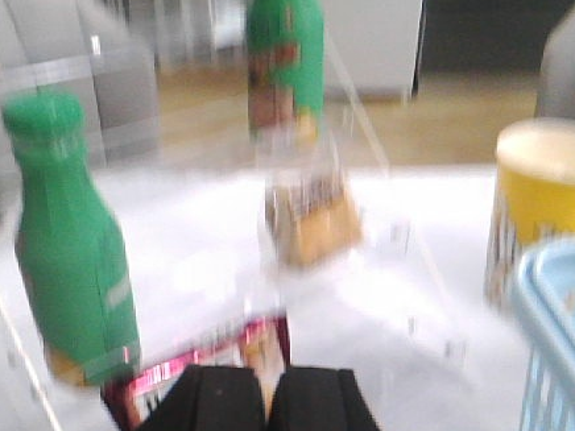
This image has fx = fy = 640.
The green bottle at (71,248) has a width of 0.061 m.
At full length, the green bottle at (71,248) measures close to 0.189 m.
